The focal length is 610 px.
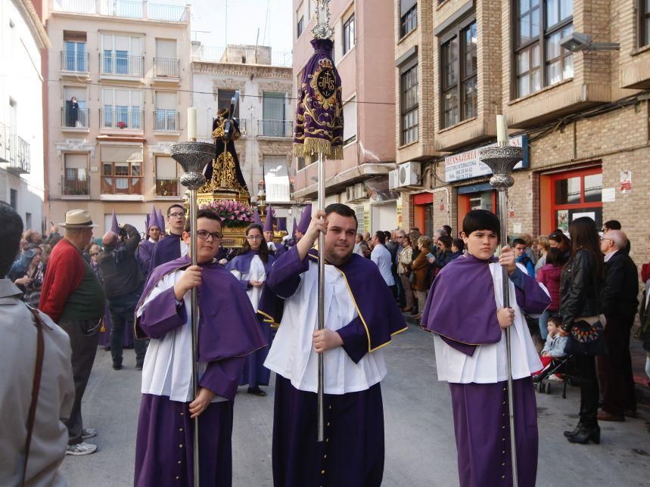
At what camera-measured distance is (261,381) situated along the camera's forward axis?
7.44 m

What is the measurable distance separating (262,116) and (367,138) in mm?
18034

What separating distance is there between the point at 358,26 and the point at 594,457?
1798 centimetres

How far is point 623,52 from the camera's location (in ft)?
32.4

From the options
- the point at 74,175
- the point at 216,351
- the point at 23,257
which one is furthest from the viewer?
the point at 74,175

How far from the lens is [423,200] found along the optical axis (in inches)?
730

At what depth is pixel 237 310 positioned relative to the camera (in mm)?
3504

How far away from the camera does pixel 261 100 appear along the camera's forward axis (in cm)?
3716

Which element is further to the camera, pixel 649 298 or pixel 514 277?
pixel 649 298

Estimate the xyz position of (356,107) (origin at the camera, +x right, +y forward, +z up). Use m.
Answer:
(1.09, 20.98, 4.66)

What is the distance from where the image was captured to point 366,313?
368 centimetres

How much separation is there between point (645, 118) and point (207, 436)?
30.0 feet

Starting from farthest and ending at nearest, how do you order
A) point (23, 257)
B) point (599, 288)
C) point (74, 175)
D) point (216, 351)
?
point (74, 175), point (23, 257), point (599, 288), point (216, 351)

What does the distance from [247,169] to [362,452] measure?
33873 mm

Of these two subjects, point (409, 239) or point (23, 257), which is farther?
point (409, 239)

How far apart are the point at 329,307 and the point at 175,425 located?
1112 millimetres

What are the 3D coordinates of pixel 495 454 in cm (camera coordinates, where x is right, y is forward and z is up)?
(102, 367, -127)

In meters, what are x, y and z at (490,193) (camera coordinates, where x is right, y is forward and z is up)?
(3.99, 14.70, 1.21)

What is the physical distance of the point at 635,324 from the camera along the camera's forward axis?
33.0 ft

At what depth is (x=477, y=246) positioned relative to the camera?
3.98 metres

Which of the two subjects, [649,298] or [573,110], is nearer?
[649,298]

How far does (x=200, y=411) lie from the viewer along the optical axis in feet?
10.8

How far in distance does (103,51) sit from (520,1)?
28010mm
